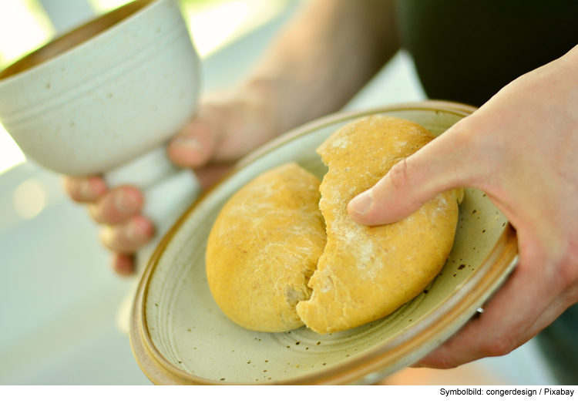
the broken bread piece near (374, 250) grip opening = 6.0 centimeters
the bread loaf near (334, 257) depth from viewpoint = 27.3 centimeters
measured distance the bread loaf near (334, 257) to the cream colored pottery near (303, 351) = 4.9 centimeters
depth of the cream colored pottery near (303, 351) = 28.1 centimeters
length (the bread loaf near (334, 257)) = 13.3 centimeters
